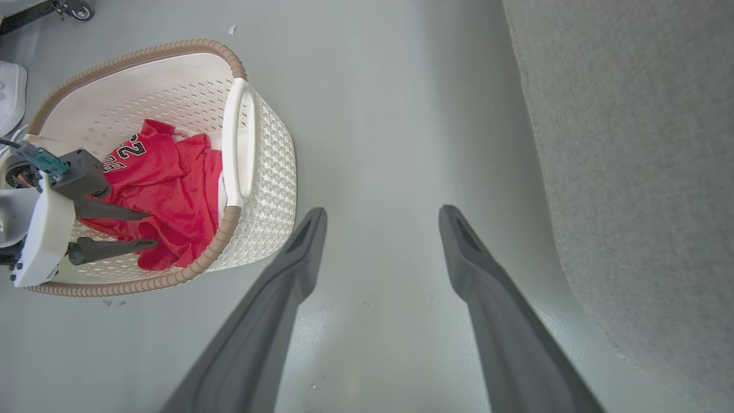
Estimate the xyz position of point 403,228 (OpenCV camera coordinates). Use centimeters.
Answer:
(4.5, 2.8, 34.0)

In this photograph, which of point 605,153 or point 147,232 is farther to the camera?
point 147,232

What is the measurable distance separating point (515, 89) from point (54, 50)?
0.904m

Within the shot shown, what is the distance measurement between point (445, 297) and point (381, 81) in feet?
0.946

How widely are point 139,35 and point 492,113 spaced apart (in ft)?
2.090

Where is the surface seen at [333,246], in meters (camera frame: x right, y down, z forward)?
(-0.041, 0.052, 0.354)

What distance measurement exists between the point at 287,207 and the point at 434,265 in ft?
0.589

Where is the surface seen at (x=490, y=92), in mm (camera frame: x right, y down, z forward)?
(154, -140, 350)

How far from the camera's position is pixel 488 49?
1.185 ft

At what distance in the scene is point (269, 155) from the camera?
27.5 centimetres

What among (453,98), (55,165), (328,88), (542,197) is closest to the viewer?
(55,165)

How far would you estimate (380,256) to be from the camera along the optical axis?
13.37 inches

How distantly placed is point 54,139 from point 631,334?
0.546 m

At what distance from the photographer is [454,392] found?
297 millimetres

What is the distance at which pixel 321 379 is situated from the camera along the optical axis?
12.87 inches

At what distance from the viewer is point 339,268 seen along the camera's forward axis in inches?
13.66

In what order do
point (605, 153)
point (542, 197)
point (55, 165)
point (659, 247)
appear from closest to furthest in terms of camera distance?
point (659, 247), point (605, 153), point (55, 165), point (542, 197)

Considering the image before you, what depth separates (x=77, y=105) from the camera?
313 mm

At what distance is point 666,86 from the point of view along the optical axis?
9.9 cm

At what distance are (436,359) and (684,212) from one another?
26.9 centimetres

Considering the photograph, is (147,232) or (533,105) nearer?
(533,105)

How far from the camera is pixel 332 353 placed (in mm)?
330
